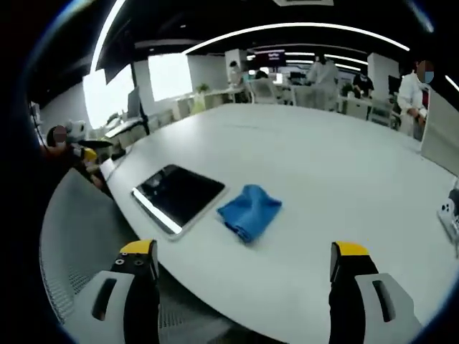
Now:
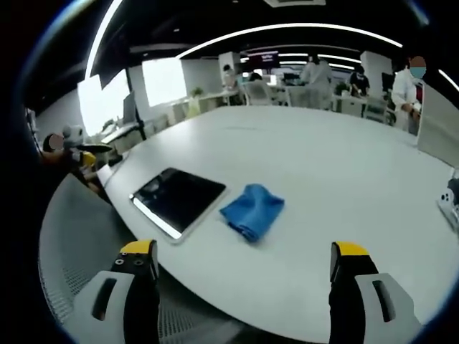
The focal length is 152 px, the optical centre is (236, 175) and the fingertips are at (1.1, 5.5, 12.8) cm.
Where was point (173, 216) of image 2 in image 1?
[173, 211]
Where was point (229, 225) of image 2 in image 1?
[225, 225]
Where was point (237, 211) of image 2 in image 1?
[234, 211]
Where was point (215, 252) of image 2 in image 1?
[211, 250]
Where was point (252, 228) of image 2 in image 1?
[247, 229]
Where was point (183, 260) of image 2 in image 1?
[181, 256]
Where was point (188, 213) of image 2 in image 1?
[187, 210]
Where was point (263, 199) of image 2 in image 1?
[260, 200]
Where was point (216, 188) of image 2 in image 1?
[215, 187]
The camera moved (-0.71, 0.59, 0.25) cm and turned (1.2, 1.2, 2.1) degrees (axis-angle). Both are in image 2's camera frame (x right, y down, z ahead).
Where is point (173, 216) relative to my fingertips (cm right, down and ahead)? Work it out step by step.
Same point in image 1: (173, 211)
Lens distortion: small
Without the rotation = (173, 211) rotated by (-1.2, -1.2, -2.1) degrees = (170, 217)
Shift in x = 170 - 173 = -3 px, too small to triangulate
Estimated depth ~ 26.0 cm
Right of the camera ~ -11.7 cm
Down from the camera ~ 7.6 cm
Offset = (right, down, depth) - fingertips = (-11.7, 7.6, 26.0) - (1.1, 5.5, 12.8) = (-12.8, 2.1, 13.2) cm
Between the fingers? no
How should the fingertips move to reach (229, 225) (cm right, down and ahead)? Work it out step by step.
Same point in image 1: (225, 225)
Lens distortion: small
Without the rotation = (225, 225) rotated by (-1.2, -1.2, -2.1) degrees = (224, 229)
Shift in x = 224 - 229 = -5 px, too small to triangulate
Estimated depth ~ 23.6 cm
Right of the camera ~ -1.2 cm
Down from the camera ~ 8.0 cm
Offset = (right, down, depth) - fingertips = (-1.2, 8.0, 23.6) - (1.1, 5.5, 12.8) = (-2.3, 2.5, 10.8) cm
Between the fingers? no
